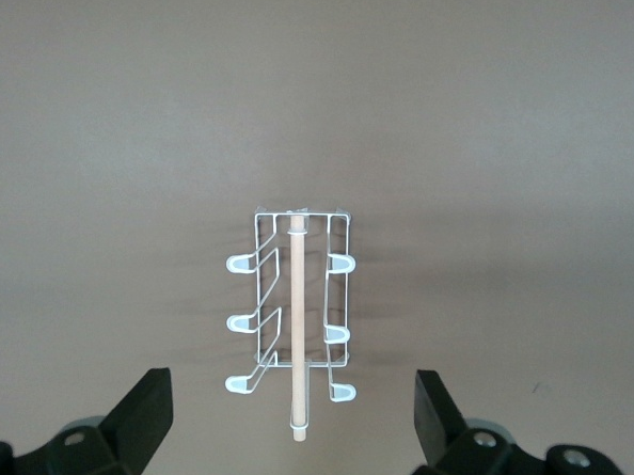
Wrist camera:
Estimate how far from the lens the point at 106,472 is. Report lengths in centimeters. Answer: 8.6 centimeters
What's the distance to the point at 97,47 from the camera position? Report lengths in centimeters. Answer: 55.7 centimeters
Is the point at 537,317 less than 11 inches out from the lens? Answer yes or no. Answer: no
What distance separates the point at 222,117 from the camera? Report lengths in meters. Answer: 0.572 meters
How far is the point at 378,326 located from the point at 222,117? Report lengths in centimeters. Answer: 37.4 centimeters
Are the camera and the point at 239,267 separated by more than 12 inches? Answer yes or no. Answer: yes
